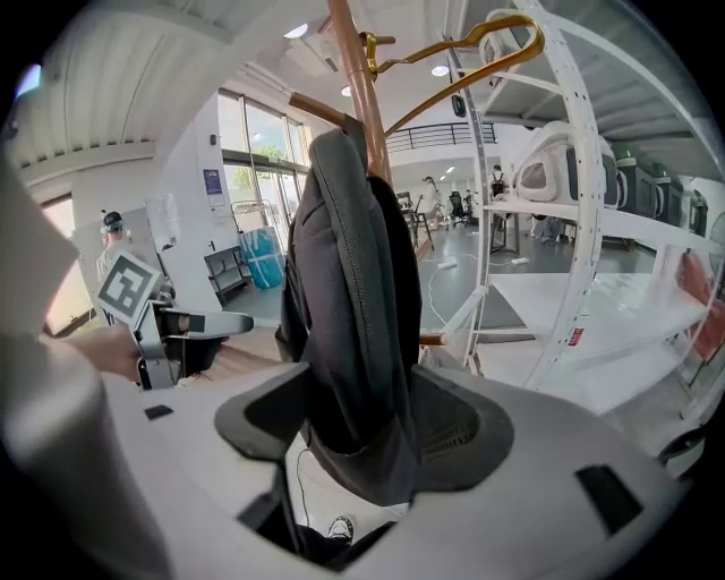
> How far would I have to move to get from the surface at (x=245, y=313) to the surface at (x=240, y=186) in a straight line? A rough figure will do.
2.8 m.
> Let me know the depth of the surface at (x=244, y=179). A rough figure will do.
2.9 m.
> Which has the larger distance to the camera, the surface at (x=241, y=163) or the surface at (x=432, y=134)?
The surface at (x=432, y=134).
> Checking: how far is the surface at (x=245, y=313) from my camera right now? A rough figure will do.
1.8 m.
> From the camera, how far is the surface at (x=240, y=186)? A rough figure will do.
2.8 m.
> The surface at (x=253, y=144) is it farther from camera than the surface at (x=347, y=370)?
Yes.
